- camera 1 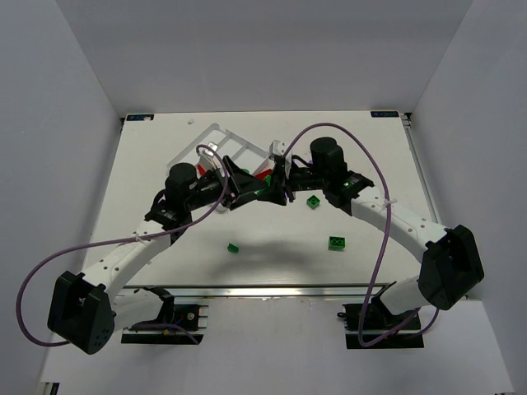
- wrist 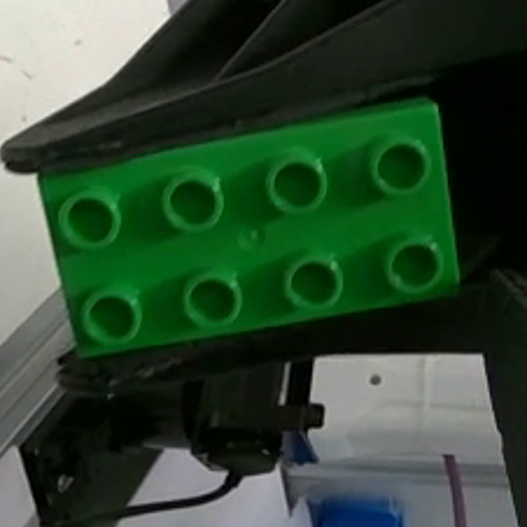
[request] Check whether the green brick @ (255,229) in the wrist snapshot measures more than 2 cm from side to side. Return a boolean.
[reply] True
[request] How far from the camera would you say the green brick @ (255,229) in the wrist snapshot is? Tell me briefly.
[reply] Around 14.3 cm.
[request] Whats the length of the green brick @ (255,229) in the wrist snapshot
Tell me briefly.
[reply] Best guess, 6.1 cm.
